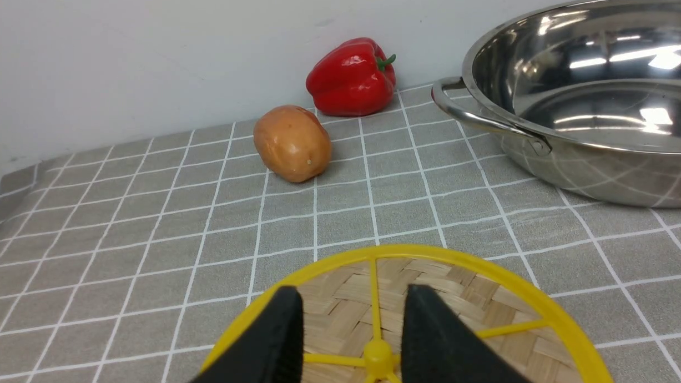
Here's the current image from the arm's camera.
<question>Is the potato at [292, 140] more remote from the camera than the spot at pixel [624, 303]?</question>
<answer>yes</answer>
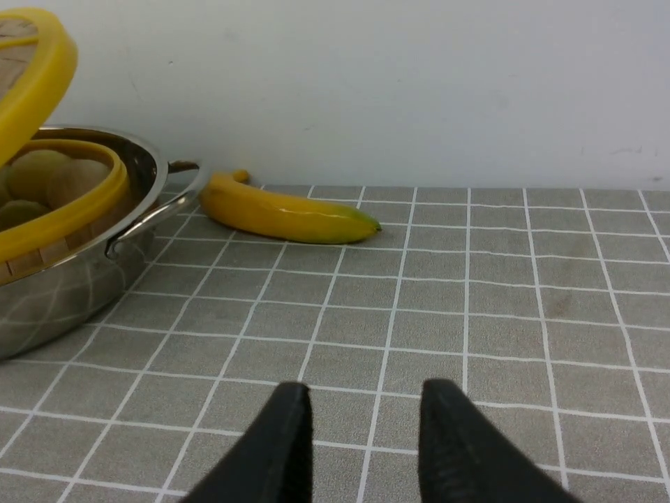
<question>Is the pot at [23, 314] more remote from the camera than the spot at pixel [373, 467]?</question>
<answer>yes</answer>
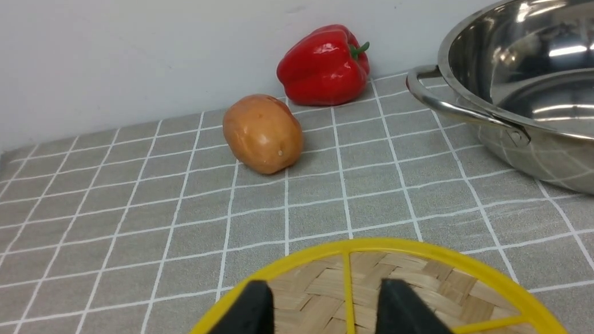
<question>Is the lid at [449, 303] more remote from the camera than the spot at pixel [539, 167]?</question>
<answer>no</answer>
